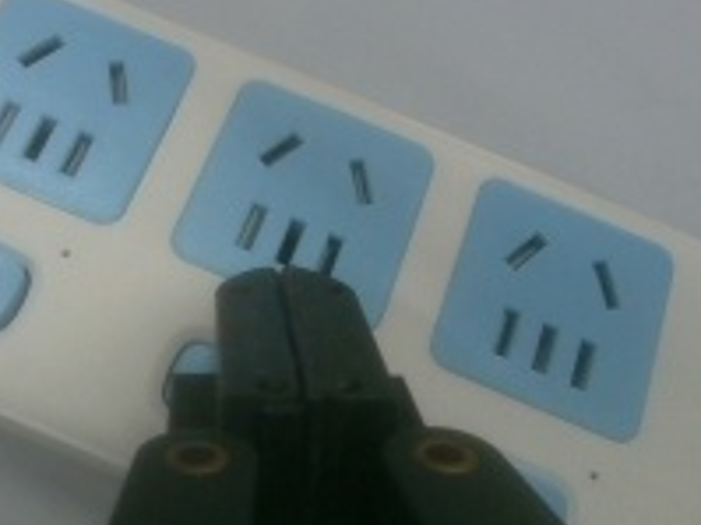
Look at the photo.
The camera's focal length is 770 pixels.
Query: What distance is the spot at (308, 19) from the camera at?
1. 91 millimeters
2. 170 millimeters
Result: 2
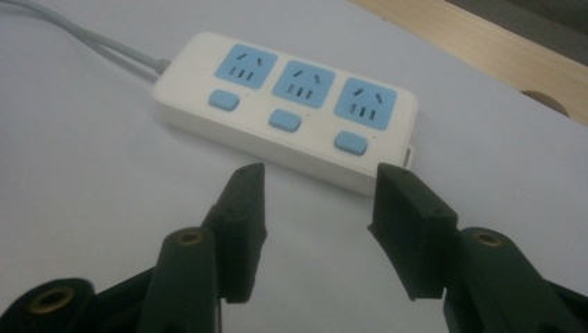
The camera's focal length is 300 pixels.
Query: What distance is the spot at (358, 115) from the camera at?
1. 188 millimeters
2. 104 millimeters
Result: 1
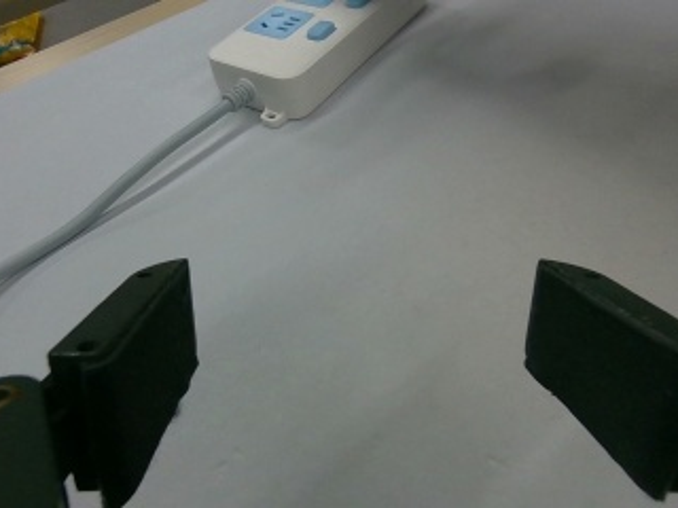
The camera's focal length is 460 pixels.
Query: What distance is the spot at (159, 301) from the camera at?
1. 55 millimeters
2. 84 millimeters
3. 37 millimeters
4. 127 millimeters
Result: 2
